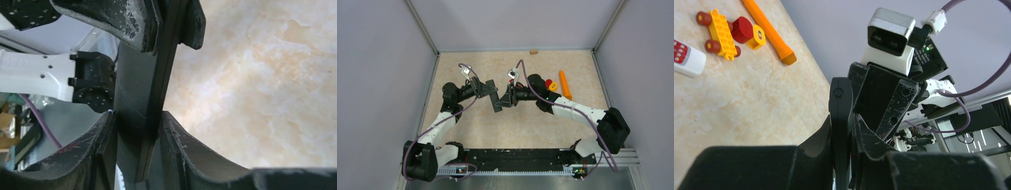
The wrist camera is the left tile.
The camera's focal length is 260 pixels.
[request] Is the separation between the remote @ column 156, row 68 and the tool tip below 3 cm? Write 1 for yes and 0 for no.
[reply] 0
